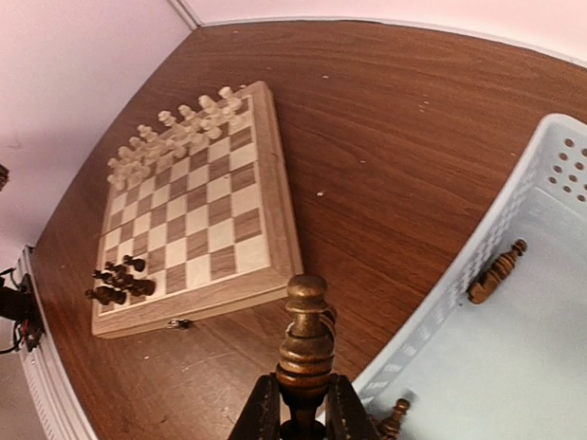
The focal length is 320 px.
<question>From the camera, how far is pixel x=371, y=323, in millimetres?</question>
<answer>around 244 mm</answer>
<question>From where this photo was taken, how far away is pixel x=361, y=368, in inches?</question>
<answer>around 9.1 in</answer>
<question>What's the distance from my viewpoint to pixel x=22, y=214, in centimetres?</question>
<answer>around 58.2 cm</answer>
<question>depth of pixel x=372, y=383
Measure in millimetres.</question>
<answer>around 163 mm</answer>
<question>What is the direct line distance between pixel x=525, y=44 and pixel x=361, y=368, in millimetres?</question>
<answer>around 430 mm</answer>
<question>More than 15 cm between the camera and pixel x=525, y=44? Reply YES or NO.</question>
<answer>YES</answer>
